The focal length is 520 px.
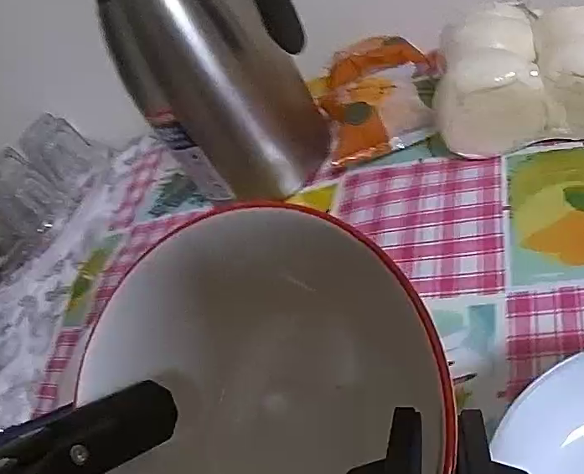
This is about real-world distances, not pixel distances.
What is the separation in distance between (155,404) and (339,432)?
5.7 cm

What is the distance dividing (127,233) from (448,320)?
36.0 cm

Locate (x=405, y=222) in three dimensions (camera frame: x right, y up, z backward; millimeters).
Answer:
(76, 10, -341)

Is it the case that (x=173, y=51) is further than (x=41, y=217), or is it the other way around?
(x=41, y=217)

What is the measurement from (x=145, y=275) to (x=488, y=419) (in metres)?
0.181

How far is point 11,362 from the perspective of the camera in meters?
0.498

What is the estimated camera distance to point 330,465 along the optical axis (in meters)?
0.147

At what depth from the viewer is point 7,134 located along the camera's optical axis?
2.447 feet

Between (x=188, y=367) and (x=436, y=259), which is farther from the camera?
(x=436, y=259)

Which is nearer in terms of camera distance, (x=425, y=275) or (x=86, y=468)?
(x=86, y=468)

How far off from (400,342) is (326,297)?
1.27 inches

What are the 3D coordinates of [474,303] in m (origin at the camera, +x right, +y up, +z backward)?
(0.103, -0.038, -0.278)

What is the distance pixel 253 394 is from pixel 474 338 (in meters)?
0.149

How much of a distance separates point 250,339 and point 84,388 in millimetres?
57

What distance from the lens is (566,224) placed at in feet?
0.910

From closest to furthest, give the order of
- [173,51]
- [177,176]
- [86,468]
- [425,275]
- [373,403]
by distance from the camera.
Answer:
[86,468], [373,403], [425,275], [173,51], [177,176]

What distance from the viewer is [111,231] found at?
54.5 cm

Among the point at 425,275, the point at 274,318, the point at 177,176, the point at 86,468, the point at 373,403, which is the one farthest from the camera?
the point at 177,176

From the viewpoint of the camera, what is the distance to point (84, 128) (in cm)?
69.8

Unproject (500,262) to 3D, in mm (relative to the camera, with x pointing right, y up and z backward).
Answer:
(122, -14, -286)

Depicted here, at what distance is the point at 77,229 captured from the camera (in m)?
0.595

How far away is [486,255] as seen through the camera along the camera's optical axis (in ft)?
0.962

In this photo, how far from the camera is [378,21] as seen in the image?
48.9 centimetres
